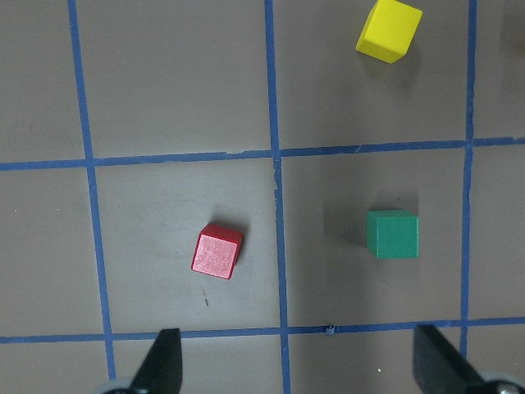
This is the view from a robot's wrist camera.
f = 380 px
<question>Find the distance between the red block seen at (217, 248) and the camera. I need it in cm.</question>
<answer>45.1 cm.</answer>
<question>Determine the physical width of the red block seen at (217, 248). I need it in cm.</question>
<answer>5.1 cm.</answer>
